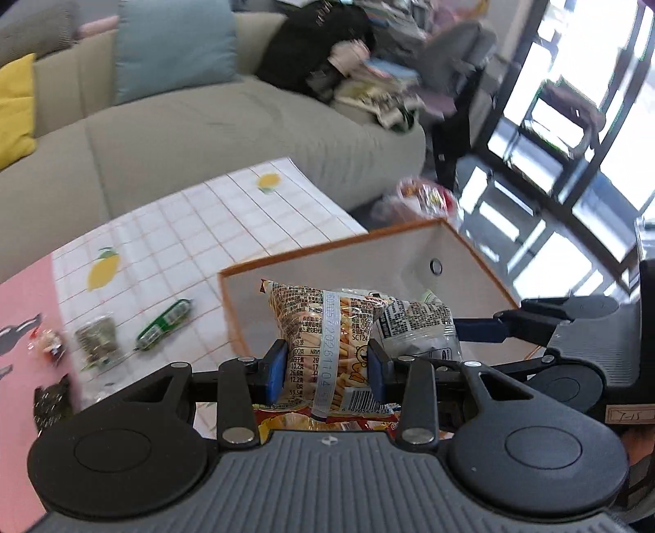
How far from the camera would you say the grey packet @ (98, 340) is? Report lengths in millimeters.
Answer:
267 mm.
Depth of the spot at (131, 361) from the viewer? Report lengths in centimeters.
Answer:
29.1 cm.
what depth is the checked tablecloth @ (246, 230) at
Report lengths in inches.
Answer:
18.0 in.
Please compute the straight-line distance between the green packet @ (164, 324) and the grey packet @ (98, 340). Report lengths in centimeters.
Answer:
8.5 cm.
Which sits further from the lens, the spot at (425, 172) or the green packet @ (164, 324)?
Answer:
The spot at (425, 172).
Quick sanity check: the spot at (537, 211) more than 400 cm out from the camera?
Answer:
No.
